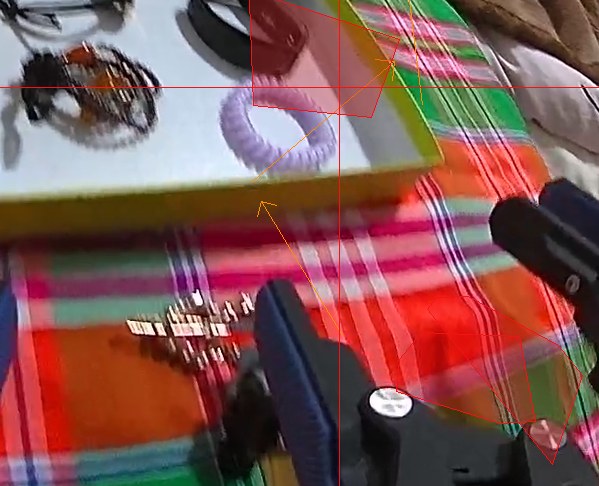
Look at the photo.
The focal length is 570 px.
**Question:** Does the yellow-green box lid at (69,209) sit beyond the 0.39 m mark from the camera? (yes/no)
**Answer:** no

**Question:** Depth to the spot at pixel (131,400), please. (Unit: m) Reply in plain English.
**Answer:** Looks like 0.168 m.

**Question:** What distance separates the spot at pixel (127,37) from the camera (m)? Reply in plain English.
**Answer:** 0.240 m.

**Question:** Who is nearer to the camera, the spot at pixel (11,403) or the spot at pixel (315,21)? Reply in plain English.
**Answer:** The spot at pixel (11,403) is nearer the lens.

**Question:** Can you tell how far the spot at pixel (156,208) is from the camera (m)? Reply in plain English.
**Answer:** 0.182 m or so.

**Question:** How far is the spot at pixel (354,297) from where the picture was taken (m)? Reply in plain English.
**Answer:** About 0.232 m.

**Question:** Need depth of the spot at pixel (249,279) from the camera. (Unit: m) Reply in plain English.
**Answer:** The camera is 0.211 m from the spot at pixel (249,279).

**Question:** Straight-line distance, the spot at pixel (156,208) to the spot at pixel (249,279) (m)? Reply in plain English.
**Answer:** About 0.048 m, straight-line.

